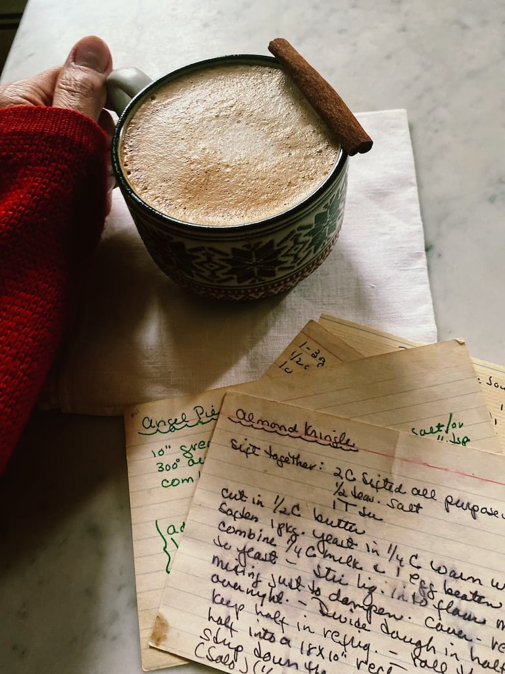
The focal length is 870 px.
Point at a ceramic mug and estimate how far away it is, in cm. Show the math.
Position in the image: (229, 245)
Edges: (108, 87), (304, 278)
Size in the image = √((304 − 108)² + (278 − 87)²) = 274 px
Actual size ≈ 12.0 cm
Depth = focal length × actual size / size in the image = 870 × 12.0 / 274 = 38.1 cm
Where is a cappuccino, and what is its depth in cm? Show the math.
Position in the image: (227, 146)
Edges: (120, 152), (336, 142)
Size in the image = √((336 − 120)² + (152 − 142)²) = 216 px
Actual size ≈ 9.6 cm
Depth = focal length × actual size / size in the image = 870 × 9.6 / 216 = 38.7 cm
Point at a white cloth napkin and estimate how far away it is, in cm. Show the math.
Position in the image: (248, 336)
Edges: (54, 380), (421, 223)
Size in the image = √((421 − 54)² + (380 − 223)²) = 399 px
Actual size ≈ 20.0 cm
Depth = focal length × actual size / size in the image = 870 × 20.0 / 399 = 43.6 cm
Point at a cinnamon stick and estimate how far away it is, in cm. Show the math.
Position in the image: (321, 99)
Edges: (275, 39), (366, 151)
Size in the image = √((366 − 275)² + (151 − 39)²) = 144 px
Actual size ≈ 6.4 cm
Depth = focal length × actual size / size in the image = 870 × 6.4 / 144 = 38.7 cm
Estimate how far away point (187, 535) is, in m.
0.38
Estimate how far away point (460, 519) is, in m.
0.37
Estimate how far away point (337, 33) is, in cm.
54.7
